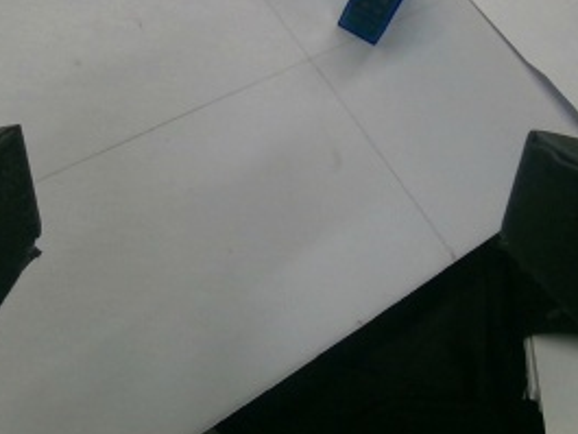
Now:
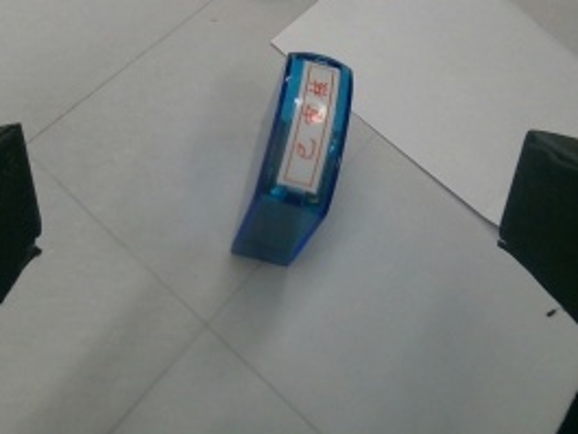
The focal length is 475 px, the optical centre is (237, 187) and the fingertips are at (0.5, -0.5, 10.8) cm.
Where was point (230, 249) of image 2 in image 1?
[337, 22]
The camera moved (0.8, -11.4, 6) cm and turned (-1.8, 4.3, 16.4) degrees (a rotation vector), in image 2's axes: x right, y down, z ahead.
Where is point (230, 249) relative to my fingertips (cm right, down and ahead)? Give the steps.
In image 1: (337, 22)
Lens distortion: small
Corrected for the turn = (337, 22) rotated by (1.8, -4.3, -16.4) degrees = (249, -10)
Shift in y = -10 − 249 = -259 px
Pixels from centre = -10 − 187 = -197 px
Depth = (focal length × move down − pixels from centre × move ahead) / shift = (475 × (-11.4) − (-197) × 6) / (-259) = (-5415 − (-1182)) / (-259) = -4233 / (-259) = 16.3 cm
Right of the camera = (x − centre x) × depth / focal length = (230 − 237) × 16.3 / 475 = -0.2 cm
Down from the camera = (y − centre y) × depth / focal length = (249 − 187) × 16.3 / 475 = 2.1 cm
Offset = (right, down, depth) − fingertips = (-0.2, 2.1, 16.3) − (0.5, -0.5, 10.8) = (-0.7, 2.6, 5.5) cm
Between the fingers? no
